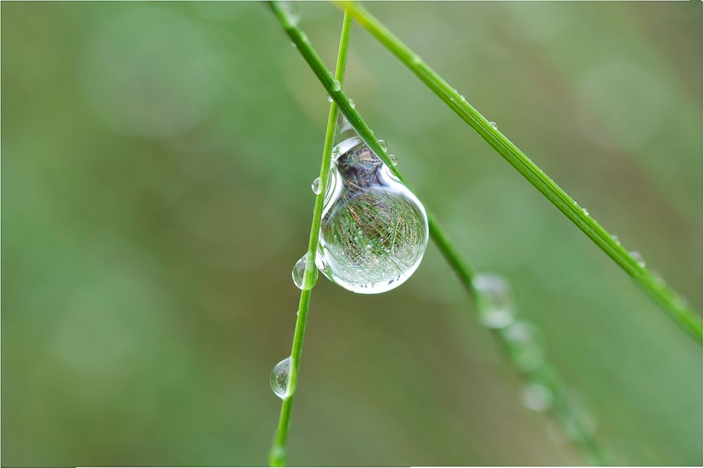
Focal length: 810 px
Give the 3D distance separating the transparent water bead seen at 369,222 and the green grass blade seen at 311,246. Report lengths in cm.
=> Approximately 0.4 cm.
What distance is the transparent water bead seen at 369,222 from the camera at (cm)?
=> Approximately 2.8 cm.
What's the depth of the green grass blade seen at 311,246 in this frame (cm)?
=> Approximately 2.5 cm.
